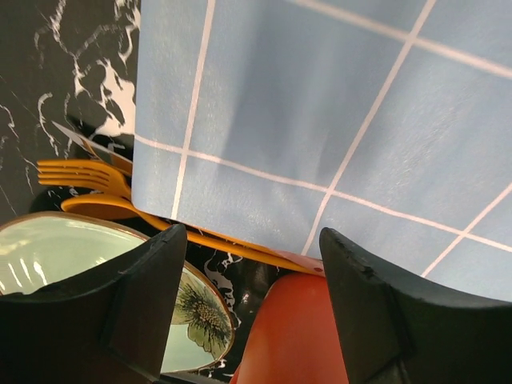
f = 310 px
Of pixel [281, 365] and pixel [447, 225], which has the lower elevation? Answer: pixel [447, 225]
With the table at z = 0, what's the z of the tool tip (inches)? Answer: approx. 1.6 inches
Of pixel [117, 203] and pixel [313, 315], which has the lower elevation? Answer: pixel [117, 203]
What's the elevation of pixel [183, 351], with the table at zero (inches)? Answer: approx. 0.6 inches
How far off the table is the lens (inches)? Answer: approx. 5.8 inches
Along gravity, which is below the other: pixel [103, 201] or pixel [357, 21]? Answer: pixel [357, 21]
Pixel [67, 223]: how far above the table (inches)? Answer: approx. 0.9 inches
